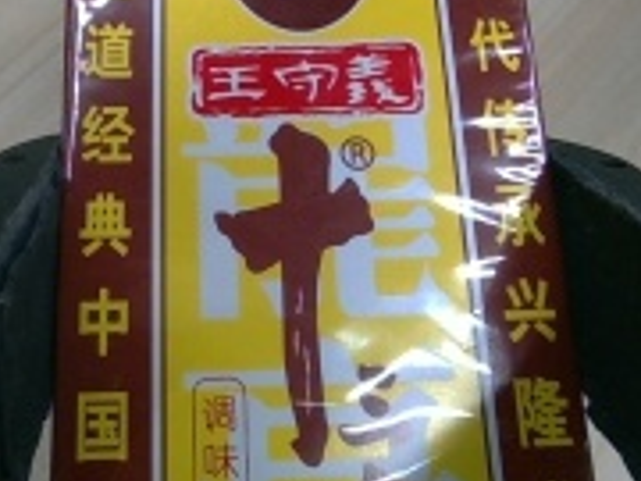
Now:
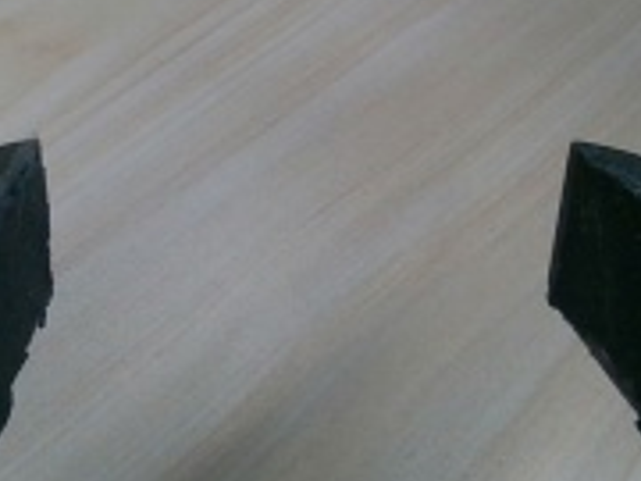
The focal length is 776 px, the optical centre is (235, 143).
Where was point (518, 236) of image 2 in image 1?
hidden
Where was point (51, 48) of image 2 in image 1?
out of view
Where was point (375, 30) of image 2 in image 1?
hidden
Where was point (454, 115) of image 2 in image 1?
hidden
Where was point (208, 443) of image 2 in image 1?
out of view
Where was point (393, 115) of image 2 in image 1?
hidden
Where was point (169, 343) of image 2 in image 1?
hidden
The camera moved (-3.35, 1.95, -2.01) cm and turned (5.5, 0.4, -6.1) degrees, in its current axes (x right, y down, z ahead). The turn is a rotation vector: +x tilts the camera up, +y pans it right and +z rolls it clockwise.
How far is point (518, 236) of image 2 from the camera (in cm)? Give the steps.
Same point in image 1: hidden, so can't triangulate
Depth: about 18.1 cm
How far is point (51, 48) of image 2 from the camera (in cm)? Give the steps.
Same point in image 1: out of view, so can't triangulate
Depth: about 20.0 cm
